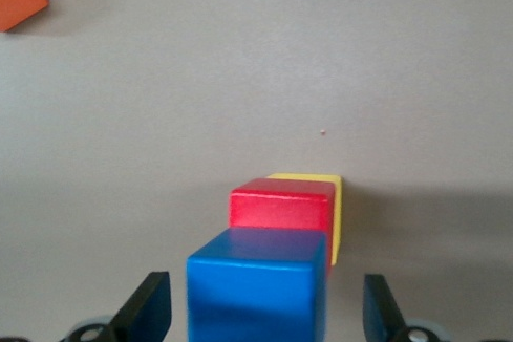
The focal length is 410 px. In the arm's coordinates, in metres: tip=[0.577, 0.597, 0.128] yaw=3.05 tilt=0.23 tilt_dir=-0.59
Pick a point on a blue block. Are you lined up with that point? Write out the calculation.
Blue block: at (258, 316)
Going straight down, the gripper lands at: (270, 291)
Error right in the picture ≈ 0.001 m
Error up in the picture ≈ -0.001 m
Picture right, in the arm's axes = (cos(yaw), sin(yaw)) = (cos(3.05), sin(3.05)) = (-0.996, 0.091)
Picture up, in the arm's axes = (-sin(yaw), cos(yaw)) = (-0.091, -0.996)
Move = error right * picture right + error up * picture up = 0.001 * (-0.996, 0.091) + (-0.001) * (-0.091, -0.996) = (-0.001, 0.001) m
Goal = tip + move = (0.577, 0.597) + (-0.001, 0.001) = (0.576, 0.598) m
Length of the move = sqrt((-0.001)^2 + 0.001^2) = 0.001 m
Lined up (within 0.02 m)? 0.001 < 0.02, so yes
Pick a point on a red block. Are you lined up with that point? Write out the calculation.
Red block: at (282, 205)
Going straight down, the gripper lands at: (270, 291)
Error right in the picture ≈ -0.002 m
Error up in the picture ≈ 0.030 m
Picture right, in the arm's axes = (cos(yaw), sin(yaw)) = (cos(3.05), sin(3.05)) = (-0.996, 0.091)
Picture up, in the arm's axes = (-sin(yaw), cos(yaw)) = (-0.091, -0.996)
Move = error right * picture right + error up * picture up = -0.002 * (-0.996, 0.091) + 0.030 * (-0.091, -0.996) = (-0.001, -0.030) m
Goal = tip + move = (0.577, 0.597) + (-0.001, -0.030) = (0.576, 0.567) m
Length of the move = sqrt((-0.001)^2 + (-0.030)^2) = 0.030 m
Lined up (within 0.02 m)? 0.030 >= 0.02, so no
